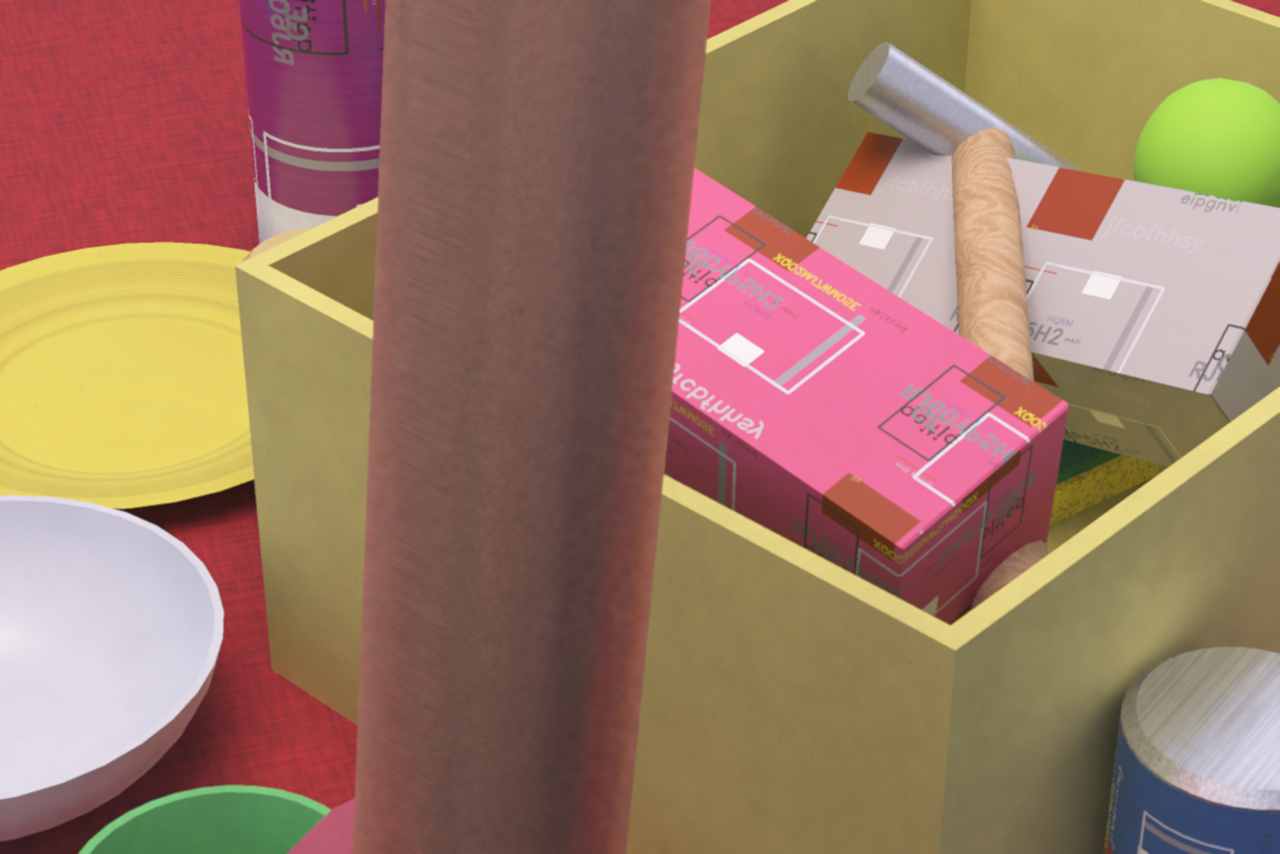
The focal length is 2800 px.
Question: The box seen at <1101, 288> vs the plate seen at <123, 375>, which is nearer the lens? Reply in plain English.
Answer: When the box seen at <1101, 288> and the plate seen at <123, 375> are compared by distance to the camera, the closer is the box.

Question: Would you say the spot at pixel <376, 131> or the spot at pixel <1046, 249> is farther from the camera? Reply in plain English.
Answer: Comparing how far the spot at pixel <376, 131> and the spot at pixel <1046, 249> are from the camera, the farther is the spot at pixel <376, 131>.

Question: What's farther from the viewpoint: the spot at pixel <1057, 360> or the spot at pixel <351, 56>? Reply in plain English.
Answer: Measured from the camera, the farther of the spot at pixel <1057, 360> and the spot at pixel <351, 56> is the spot at pixel <351, 56>.

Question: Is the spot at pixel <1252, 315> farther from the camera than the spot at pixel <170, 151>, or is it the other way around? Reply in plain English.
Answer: Of the spot at pixel <1252, 315> and the spot at pixel <170, 151>, the one farther from the camera is the spot at pixel <170, 151>.

